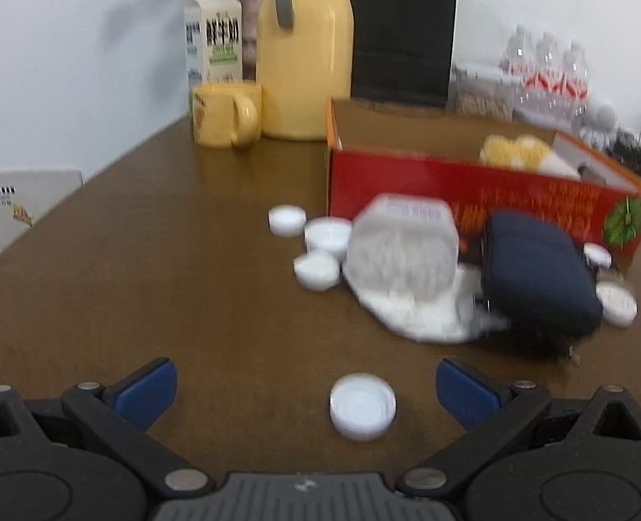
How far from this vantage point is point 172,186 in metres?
0.404

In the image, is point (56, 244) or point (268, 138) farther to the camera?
point (268, 138)

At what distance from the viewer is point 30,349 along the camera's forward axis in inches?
7.79

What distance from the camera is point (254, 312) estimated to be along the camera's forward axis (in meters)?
0.245

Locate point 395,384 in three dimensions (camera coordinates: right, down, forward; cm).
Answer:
(3.9, 6.4, 20.2)

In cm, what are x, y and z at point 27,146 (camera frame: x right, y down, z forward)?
(-78.3, -30.7, 85.9)

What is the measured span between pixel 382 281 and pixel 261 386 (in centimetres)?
9.5

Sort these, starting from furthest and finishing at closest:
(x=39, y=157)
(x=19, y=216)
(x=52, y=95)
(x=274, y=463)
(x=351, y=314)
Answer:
1. (x=19, y=216)
2. (x=39, y=157)
3. (x=52, y=95)
4. (x=351, y=314)
5. (x=274, y=463)

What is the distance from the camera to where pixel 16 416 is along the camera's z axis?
0.066 meters

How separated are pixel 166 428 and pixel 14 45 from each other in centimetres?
108.4

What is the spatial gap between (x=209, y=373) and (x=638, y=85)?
40.00 inches

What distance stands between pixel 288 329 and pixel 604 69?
88.9cm

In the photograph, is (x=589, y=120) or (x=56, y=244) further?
(x=589, y=120)

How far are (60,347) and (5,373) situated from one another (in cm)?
4.0

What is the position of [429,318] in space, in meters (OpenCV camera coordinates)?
(0.062, 0.033, 0.226)

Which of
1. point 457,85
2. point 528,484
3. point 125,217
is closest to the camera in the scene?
point 528,484

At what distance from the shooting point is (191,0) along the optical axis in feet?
1.741

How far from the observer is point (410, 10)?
569 millimetres

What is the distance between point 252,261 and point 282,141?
30.3 centimetres

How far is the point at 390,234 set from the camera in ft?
0.770

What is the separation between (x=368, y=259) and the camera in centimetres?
23.9

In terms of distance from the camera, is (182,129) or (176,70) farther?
(176,70)

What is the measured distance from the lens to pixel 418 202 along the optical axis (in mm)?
281
